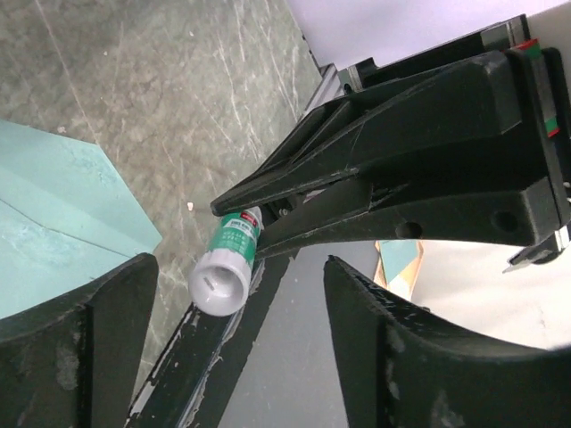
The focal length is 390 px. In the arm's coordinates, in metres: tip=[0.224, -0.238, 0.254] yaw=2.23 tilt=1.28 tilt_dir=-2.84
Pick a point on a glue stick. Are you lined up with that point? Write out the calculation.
Glue stick: at (222, 272)
Where the gripper would land if lowered straight down: (238, 261)
Offset right in the picture: about -0.021 m
Offset up in the picture: about -0.005 m
Picture right, in the arm's axes = (cos(yaw), sin(yaw)) = (cos(2.23), sin(2.23)) = (-0.612, 0.790)
Picture up, in the arm's axes = (-sin(yaw), cos(yaw)) = (-0.790, -0.612)
Move = offset right * picture right + offset up * picture up = -0.021 * (-0.612, 0.790) + (-0.005) * (-0.790, -0.612) = (0.017, -0.014) m
Target = tip + move = (0.224, -0.238) + (0.017, -0.014) = (0.241, -0.252) m
Distance to move = sqrt(0.017^2 + (-0.014)^2) = 0.022 m
Lined up (within 0.02 m)? 0.022 >= 0.02, so no
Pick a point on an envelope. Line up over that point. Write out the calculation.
Envelope: at (12, 218)
Where the gripper would land if lowered straight down: (238, 261)
Offset right in the picture: about -0.010 m
Offset up in the picture: about 0.049 m
Picture right, in the arm's axes = (cos(yaw), sin(yaw)) = (cos(2.23), sin(2.23)) = (-0.612, 0.790)
Picture up, in the arm's axes = (-sin(yaw), cos(yaw)) = (-0.790, -0.612)
Move = offset right * picture right + offset up * picture up = -0.010 * (-0.612, 0.790) + 0.049 * (-0.790, -0.612) = (-0.033, -0.038) m
Target = tip + move = (0.224, -0.238) + (-0.033, -0.038) = (0.191, -0.276) m
Distance to move = sqrt((-0.033)^2 + (-0.038)^2) = 0.050 m
Lined up to begin with (within 0.02 m)? 0.050 >= 0.02, so no
